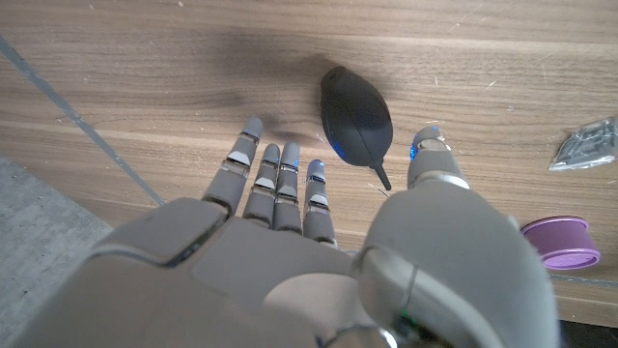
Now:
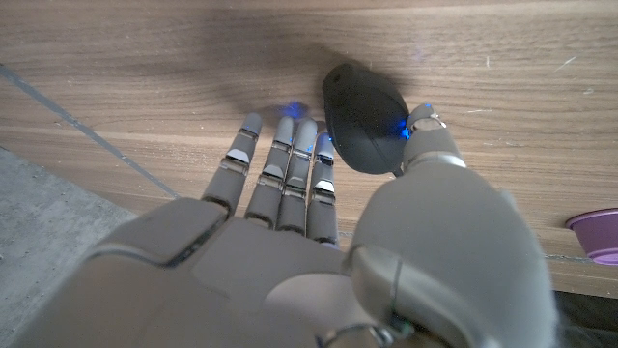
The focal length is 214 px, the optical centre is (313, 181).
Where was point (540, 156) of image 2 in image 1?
[487, 164]
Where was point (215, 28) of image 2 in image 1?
[228, 41]
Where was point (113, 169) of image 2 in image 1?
[102, 172]
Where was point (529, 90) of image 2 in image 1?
[469, 105]
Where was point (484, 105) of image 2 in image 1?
[438, 117]
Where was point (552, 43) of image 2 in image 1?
[478, 70]
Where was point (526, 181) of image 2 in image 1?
[480, 188]
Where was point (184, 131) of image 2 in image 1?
[184, 132]
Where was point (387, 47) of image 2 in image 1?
[362, 65]
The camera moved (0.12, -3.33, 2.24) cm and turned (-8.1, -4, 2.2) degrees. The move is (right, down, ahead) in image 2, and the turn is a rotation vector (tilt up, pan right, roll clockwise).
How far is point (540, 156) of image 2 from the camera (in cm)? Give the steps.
In image 1: (487, 164)
Lens distortion: small
Without the rotation = (487, 164) rotated by (8.1, 4, -2.2) degrees = (517, 123)
Disparity in y = 123 - 156 = -33 px
Pixels from centre = 123 - 181 = -58 px
Depth = (focal length · move down - pixels from centre · move ahead) / disparity = (214 · (-3.33) - (-58) · 2.24) / (-33) = (-712.62 - (-129.92)) / (-33) = -582.7 / (-33) = 17.7 cm
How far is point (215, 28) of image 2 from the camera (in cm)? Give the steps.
In image 1: (228, 41)
Lens distortion: small, but non-square pixels can throw off triangulation
Estimated depth ≈ 13.2 cm
